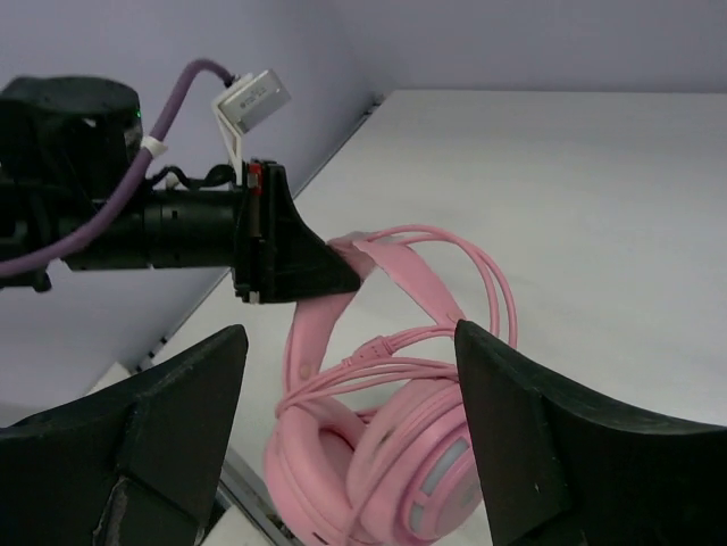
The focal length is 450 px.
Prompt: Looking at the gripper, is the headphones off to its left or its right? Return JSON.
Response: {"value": "right"}

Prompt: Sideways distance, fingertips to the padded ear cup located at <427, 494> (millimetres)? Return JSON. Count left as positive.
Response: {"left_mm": -37}

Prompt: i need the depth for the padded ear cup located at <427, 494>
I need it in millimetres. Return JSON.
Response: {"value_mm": 228}

